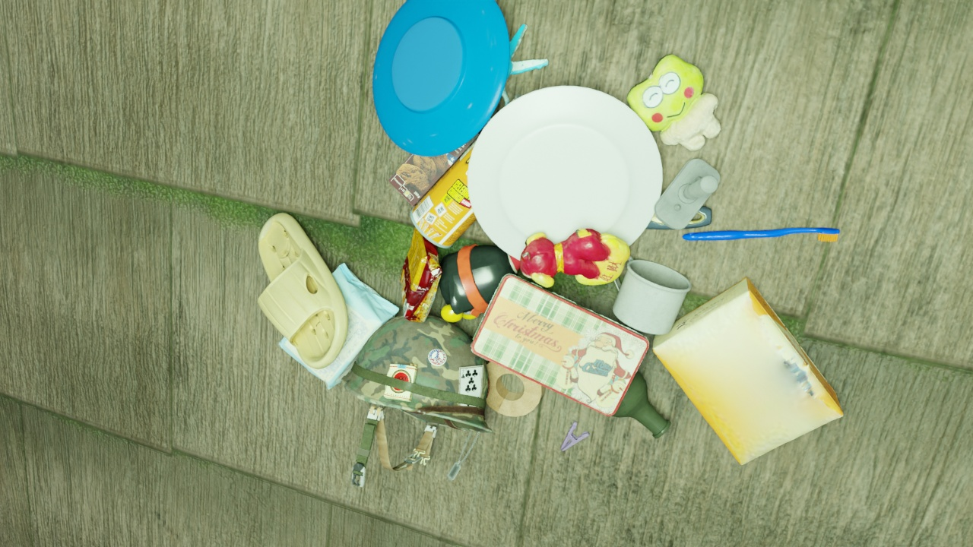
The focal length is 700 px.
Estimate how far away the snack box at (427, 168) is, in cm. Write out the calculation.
Edges: (475, 137), (410, 204)
Actual span ≈ 12.9 cm
Apparent span = √((475 − 410)² + (204 − 137)²) = 93 px
Depth = focal length × actual span / apparent span = 700 × 12.9 / 93 = 97.1 cm
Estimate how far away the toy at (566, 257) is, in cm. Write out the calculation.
Edges: (512, 261), (630, 256)
Actual span ≈ 14.7 cm
Apparent span = √((630 − 512)² + (261 − 256)²) = 118 px
Depth = focal length × actual span / apparent span = 700 × 14.7 / 118 = 87.2 cm
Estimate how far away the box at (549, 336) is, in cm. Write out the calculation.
Edges: (487, 308), (634, 376)
Actual span ≈ 20.7 cm
Apparent span = √((634 − 487)² + (376 − 308)²) = 162 px
Depth = focal length × actual span / apparent span = 700 × 20.7 / 162 = 89.4 cm
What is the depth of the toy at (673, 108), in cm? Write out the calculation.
Edges: (651, 72), (716, 136)
Actual span ≈ 11.0 cm
Apparent span = √((716 − 651)² + (136 − 72)²) = 91 px
Depth = focal length × actual span / apparent span = 700 × 11.0 / 91 = 84.6 cm
